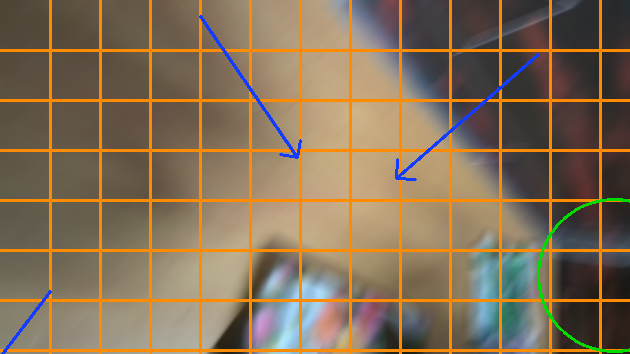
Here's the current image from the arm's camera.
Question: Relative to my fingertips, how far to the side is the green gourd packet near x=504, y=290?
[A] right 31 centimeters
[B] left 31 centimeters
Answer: [A] right 31 centimeters

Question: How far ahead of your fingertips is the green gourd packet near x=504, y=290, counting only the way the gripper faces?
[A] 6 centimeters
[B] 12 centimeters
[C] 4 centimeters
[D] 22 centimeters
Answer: [D] 22 centimeters

